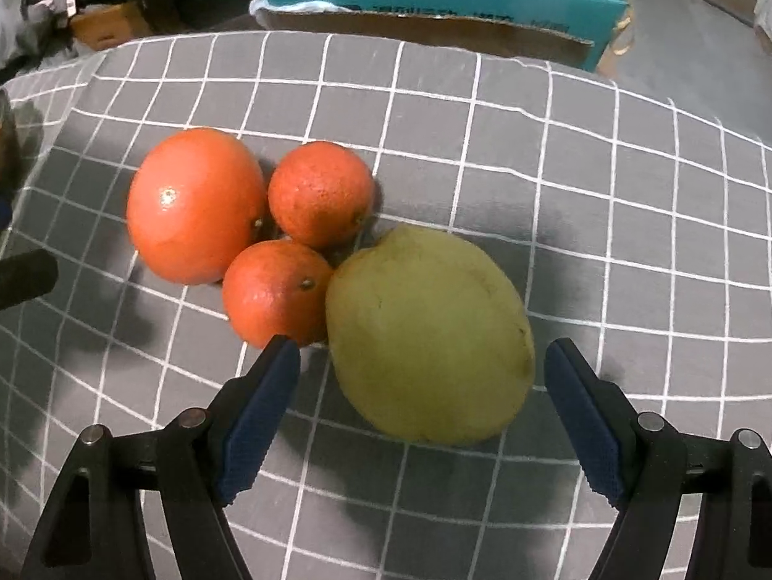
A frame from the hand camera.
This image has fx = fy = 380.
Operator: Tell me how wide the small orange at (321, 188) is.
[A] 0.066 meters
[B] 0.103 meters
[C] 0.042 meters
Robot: [C] 0.042 meters
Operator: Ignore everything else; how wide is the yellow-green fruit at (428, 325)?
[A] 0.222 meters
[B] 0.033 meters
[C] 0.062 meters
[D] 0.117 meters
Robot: [C] 0.062 meters
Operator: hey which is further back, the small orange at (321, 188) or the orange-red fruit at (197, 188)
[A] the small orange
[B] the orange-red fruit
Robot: [A] the small orange
